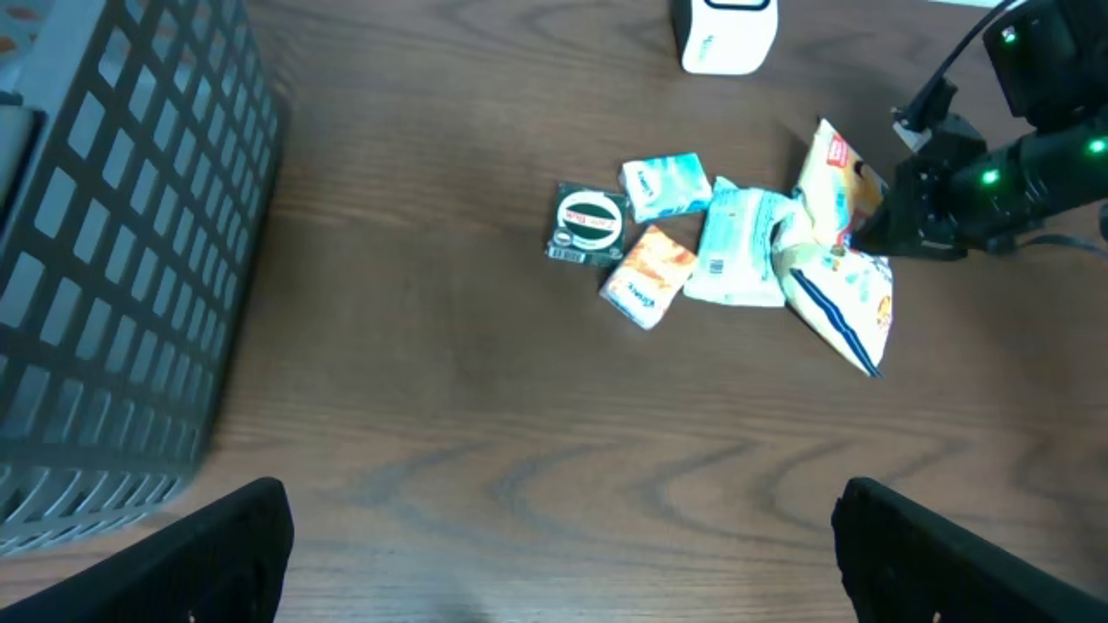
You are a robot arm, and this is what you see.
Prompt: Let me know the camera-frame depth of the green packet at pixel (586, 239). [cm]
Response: about 47.4 cm

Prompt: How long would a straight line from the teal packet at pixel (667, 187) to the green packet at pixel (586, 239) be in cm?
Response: about 9.0 cm

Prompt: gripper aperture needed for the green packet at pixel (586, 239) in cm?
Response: about 5.7 cm

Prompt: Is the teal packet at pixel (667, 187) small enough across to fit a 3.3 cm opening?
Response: no

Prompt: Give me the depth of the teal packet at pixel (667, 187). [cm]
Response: about 49.5 cm

